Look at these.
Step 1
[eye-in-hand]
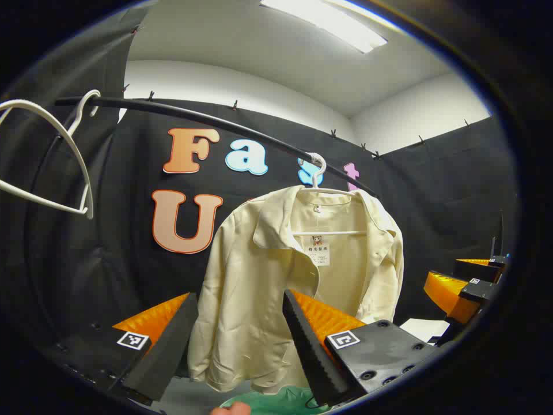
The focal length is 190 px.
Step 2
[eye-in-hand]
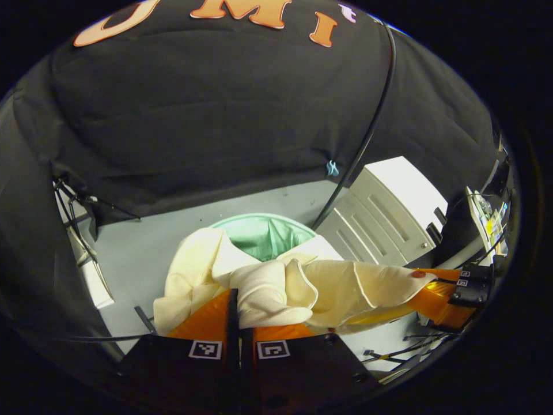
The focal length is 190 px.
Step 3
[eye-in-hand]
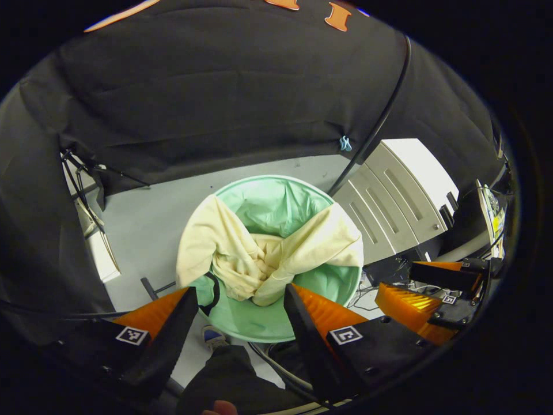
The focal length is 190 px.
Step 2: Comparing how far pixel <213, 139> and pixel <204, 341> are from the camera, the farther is pixel <213, 139>.
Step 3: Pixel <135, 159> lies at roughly 592 millimetres from the camera.
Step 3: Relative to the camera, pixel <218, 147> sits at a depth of 751 millimetres.
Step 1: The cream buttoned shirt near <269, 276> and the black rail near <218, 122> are 320 millimetres apart.
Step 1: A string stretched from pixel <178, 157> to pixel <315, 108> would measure 1971 millimetres.
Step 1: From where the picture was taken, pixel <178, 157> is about 782 millimetres away.
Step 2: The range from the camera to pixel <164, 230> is 768 millimetres.
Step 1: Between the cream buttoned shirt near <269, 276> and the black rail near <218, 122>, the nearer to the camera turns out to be the black rail.
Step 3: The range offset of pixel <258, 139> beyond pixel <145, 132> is 285 millimetres.
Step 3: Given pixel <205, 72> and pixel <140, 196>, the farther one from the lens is pixel <140, 196>.
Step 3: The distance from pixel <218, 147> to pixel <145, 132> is 332 millimetres.
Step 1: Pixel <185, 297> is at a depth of 117 millimetres.
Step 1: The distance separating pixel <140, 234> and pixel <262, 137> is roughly 741 millimetres.
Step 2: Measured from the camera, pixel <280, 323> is 96 millimetres away.
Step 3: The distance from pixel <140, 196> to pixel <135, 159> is 230 millimetres.
